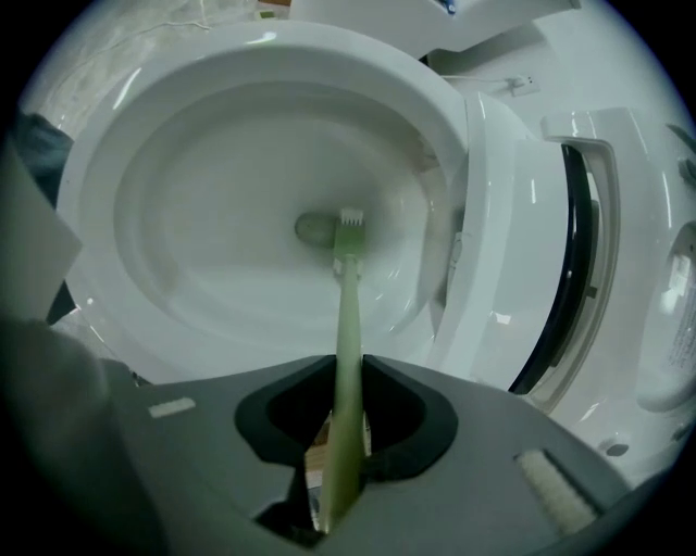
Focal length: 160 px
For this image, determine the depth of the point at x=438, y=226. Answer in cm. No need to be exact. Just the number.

22

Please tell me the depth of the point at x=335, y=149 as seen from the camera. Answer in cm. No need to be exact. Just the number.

20

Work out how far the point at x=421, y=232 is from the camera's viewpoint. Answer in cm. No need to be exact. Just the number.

26

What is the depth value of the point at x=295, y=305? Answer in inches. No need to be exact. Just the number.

9

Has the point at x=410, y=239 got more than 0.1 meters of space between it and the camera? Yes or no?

yes

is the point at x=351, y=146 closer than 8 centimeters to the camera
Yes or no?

no

